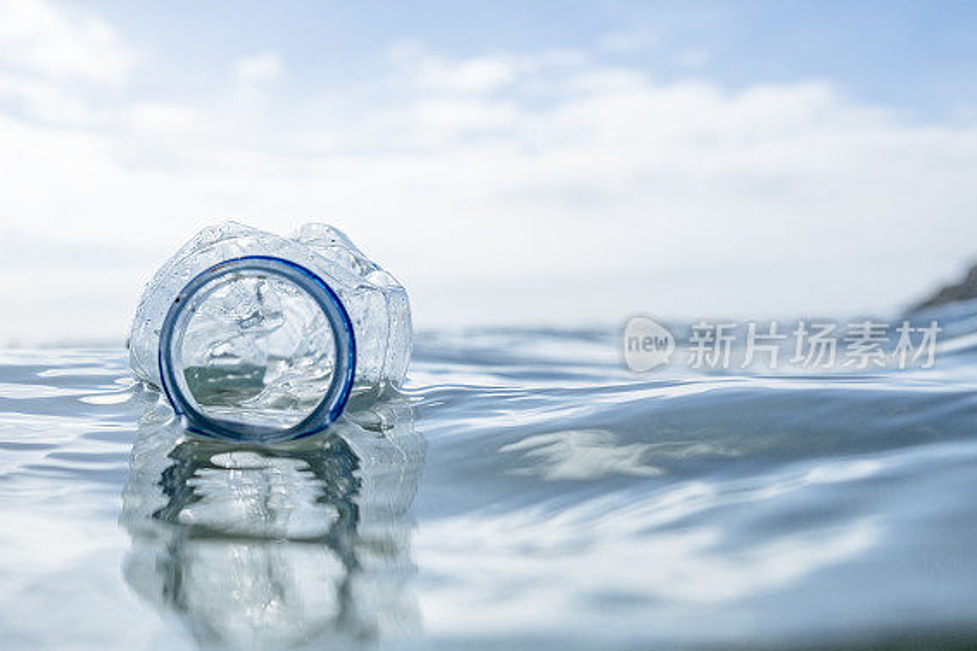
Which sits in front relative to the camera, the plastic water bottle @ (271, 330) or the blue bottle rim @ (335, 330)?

The blue bottle rim is closer to the camera.

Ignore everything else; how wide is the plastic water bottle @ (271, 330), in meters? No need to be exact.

I'd say 0.07 m.

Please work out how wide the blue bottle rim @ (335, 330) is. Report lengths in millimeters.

The blue bottle rim @ (335, 330): about 40 mm.

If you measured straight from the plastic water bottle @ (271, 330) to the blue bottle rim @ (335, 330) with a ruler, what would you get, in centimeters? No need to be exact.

Around 7 cm.

